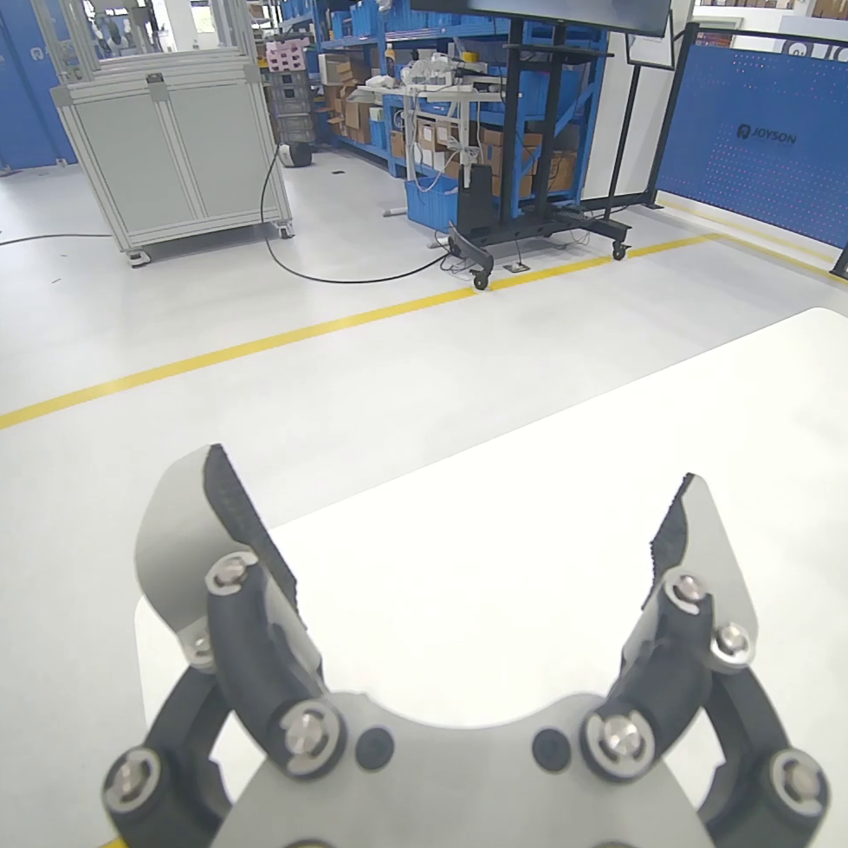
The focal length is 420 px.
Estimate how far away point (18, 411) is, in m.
1.357
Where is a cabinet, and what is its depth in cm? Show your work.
Pixel: (171, 149)
Endpoints: (66, 134), (263, 92)
Span in the image = √((263 − 66)² + (134 − 92)²) = 201 px
True span ≈ 96.7 cm
Depth = focal length × true span / span in the image = 420 × 96.7 / 201 = 202.1 cm
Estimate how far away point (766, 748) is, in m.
0.068
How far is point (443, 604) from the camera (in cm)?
29.2
